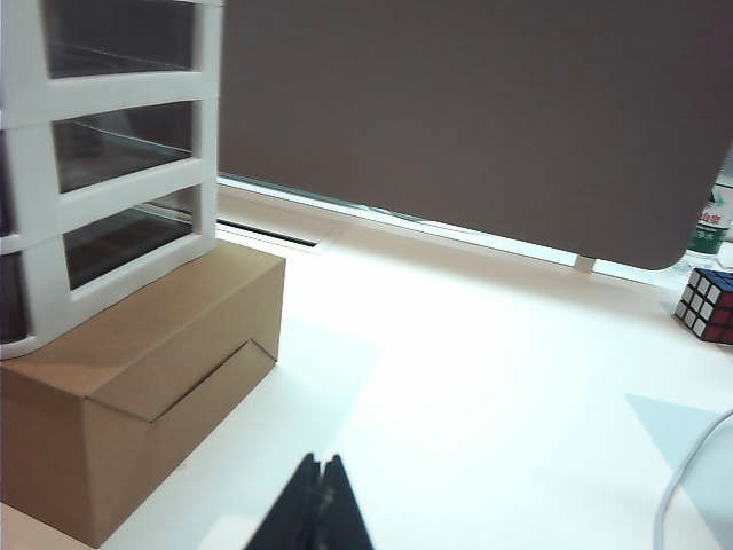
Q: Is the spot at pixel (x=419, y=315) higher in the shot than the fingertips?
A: yes
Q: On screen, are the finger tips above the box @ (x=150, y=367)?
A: no
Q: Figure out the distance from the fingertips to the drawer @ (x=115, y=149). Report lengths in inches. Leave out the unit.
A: 9.2
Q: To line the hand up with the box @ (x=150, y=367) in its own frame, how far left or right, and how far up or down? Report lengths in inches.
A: 3.9 left, 3.4 down
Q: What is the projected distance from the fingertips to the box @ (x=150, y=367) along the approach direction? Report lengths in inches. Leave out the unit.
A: 4.9
